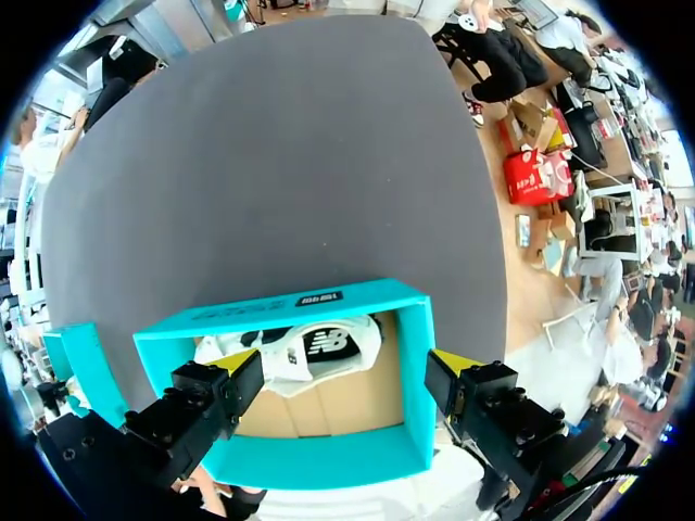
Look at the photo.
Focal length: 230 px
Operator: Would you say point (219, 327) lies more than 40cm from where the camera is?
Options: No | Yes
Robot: No
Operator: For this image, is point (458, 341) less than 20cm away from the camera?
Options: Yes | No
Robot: No
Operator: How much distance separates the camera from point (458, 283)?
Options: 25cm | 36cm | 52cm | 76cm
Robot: 36cm
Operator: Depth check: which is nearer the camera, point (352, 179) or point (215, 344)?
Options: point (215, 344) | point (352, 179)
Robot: point (215, 344)
